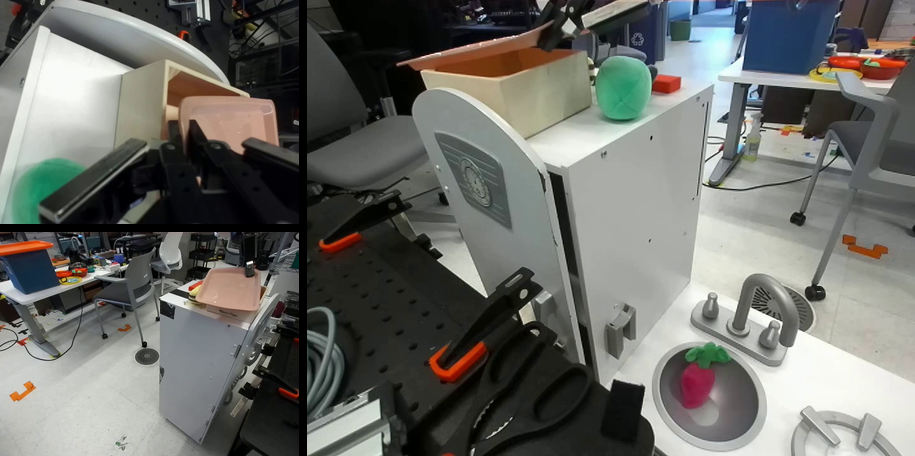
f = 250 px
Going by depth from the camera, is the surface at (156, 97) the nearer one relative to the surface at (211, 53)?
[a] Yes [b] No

[a]

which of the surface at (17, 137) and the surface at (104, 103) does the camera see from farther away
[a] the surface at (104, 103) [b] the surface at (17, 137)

[a]

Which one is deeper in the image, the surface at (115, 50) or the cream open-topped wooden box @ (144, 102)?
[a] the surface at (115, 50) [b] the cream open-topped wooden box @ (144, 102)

[a]

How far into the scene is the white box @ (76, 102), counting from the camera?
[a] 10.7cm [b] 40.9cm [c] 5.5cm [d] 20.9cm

[d]

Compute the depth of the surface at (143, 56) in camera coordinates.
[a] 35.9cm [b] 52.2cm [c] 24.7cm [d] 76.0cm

[c]

